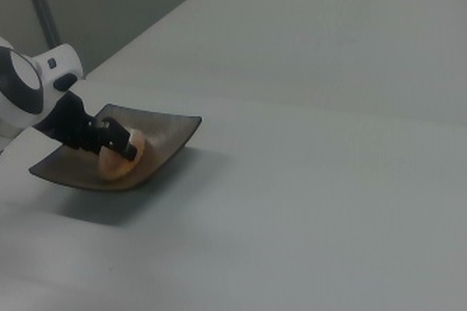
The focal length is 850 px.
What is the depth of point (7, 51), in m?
1.103
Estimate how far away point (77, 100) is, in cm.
125.6
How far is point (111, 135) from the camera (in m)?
1.262
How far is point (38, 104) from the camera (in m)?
1.096
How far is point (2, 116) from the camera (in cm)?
106.2
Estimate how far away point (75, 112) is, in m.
1.241
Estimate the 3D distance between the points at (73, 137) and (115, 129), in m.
0.075
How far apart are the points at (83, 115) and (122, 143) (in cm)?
7.6
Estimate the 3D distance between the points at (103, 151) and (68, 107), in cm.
15.5
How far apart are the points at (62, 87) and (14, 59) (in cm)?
10.9
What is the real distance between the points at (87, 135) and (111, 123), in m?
0.049
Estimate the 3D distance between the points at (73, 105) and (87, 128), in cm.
4.1
